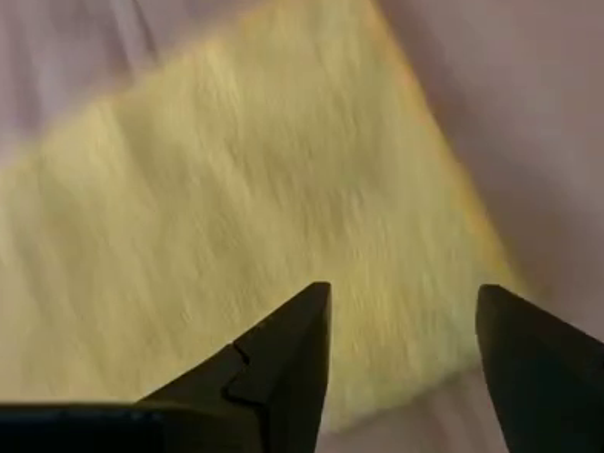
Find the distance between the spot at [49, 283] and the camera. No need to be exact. 0.20 m
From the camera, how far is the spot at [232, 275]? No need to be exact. 0.17 m
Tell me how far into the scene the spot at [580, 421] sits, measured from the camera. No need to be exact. 0.06 m
